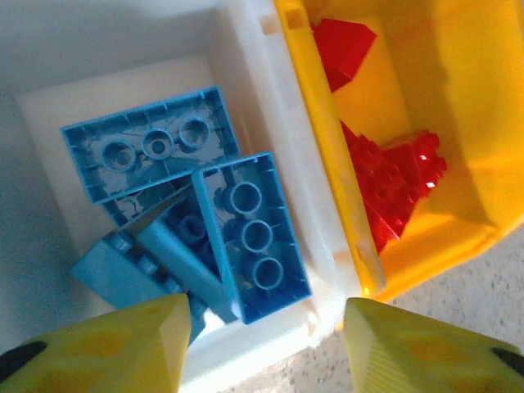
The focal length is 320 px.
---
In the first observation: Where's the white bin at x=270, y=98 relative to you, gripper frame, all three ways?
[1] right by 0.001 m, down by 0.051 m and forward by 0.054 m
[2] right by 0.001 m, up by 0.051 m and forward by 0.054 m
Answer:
[2] right by 0.001 m, up by 0.051 m and forward by 0.054 m
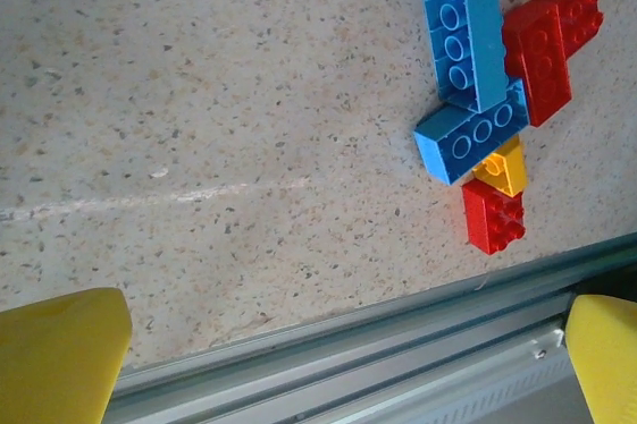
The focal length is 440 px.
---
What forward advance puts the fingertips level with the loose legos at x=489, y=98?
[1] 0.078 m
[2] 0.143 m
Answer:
[2] 0.143 m
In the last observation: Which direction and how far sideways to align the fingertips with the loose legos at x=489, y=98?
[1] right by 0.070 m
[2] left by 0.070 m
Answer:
[1] right by 0.070 m
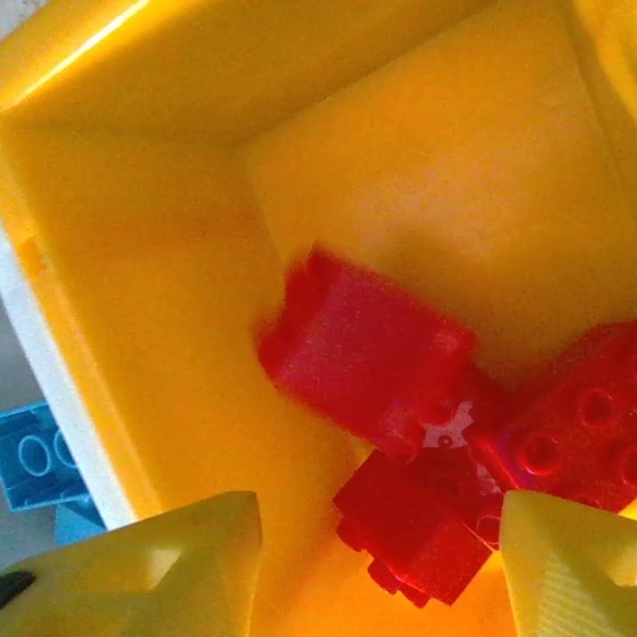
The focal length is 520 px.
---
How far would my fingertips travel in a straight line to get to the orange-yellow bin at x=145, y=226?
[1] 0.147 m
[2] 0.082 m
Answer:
[2] 0.082 m
